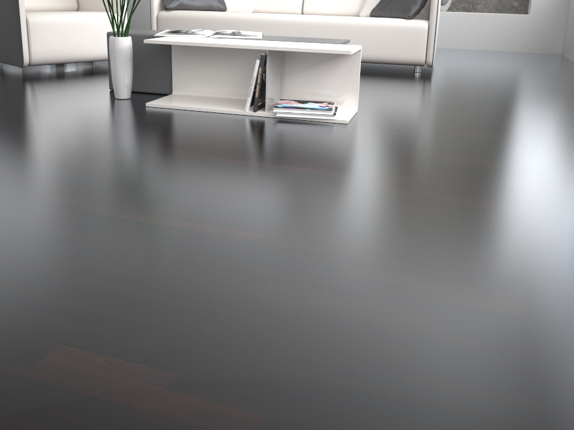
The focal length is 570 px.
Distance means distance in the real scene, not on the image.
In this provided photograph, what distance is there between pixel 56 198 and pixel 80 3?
314 centimetres

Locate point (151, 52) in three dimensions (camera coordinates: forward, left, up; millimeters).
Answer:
(2911, 709, 845)

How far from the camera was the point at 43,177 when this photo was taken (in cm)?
167

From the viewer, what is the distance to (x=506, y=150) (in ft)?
6.93

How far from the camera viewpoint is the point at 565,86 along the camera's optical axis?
3665mm

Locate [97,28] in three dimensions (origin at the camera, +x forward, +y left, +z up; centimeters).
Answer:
(369, 127, 124)

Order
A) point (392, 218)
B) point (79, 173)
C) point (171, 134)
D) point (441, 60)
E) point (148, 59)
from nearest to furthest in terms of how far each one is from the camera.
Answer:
point (392, 218) < point (79, 173) < point (171, 134) < point (148, 59) < point (441, 60)

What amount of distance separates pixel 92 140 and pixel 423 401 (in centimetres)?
162

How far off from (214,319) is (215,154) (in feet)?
3.38

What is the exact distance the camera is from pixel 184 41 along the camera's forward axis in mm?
2540

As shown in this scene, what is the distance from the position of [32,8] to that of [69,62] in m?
0.63

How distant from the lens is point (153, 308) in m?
1.03

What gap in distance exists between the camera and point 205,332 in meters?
0.97

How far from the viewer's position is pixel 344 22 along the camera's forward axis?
13.3 feet

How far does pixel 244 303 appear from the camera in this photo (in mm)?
1056

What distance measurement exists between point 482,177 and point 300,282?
0.92 meters

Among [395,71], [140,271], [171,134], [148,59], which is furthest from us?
[395,71]

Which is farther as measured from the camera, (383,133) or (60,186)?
(383,133)

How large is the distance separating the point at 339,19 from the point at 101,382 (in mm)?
3676

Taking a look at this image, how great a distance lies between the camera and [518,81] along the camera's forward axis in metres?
3.83

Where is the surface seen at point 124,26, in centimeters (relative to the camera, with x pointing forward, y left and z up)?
(383, 113, 130)

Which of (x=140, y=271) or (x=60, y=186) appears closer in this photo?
(x=140, y=271)

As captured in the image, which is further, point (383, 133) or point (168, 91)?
point (168, 91)
